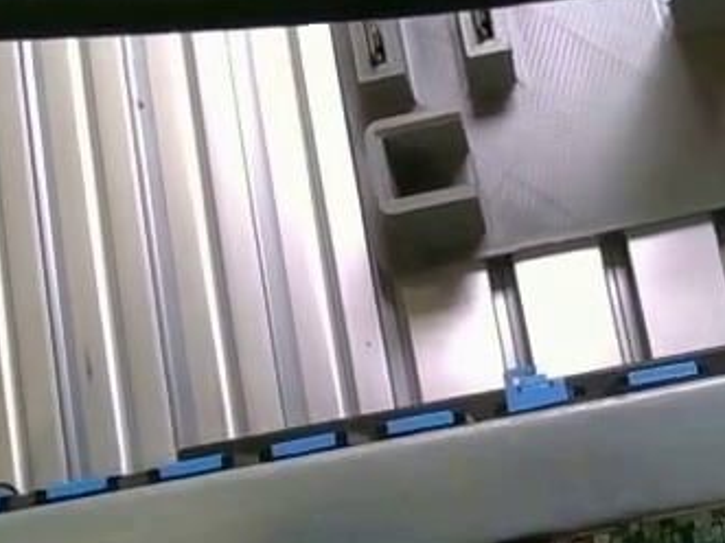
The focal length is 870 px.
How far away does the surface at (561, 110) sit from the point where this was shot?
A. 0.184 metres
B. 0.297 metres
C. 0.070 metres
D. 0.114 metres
B
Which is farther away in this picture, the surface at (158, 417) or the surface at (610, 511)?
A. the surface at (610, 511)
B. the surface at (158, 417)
B
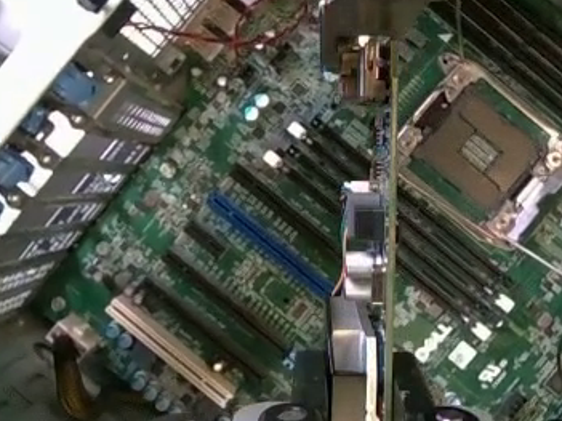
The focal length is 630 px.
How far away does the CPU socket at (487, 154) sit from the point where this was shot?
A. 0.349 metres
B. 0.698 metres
A
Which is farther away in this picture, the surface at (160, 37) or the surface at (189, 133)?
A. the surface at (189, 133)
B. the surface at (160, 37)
A
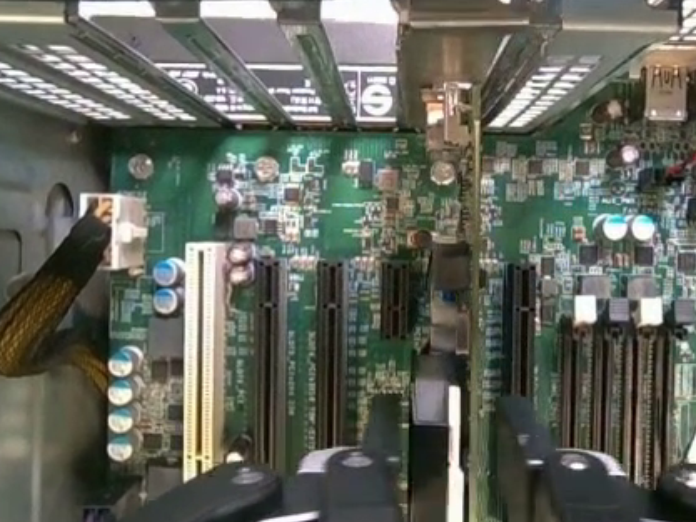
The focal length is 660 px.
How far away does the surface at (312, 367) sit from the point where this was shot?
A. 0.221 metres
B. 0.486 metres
A
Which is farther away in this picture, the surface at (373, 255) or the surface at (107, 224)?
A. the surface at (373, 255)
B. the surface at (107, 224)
A
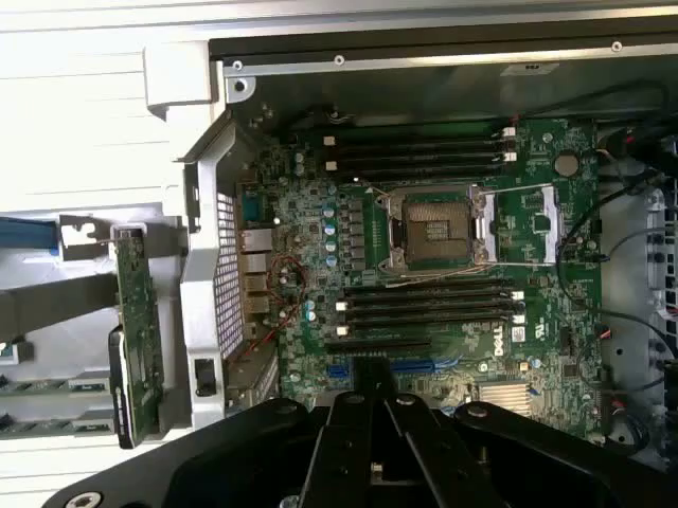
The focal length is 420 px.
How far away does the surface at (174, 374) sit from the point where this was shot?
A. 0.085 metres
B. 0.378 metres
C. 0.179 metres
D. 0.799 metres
B
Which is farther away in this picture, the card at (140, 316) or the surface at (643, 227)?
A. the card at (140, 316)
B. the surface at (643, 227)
B
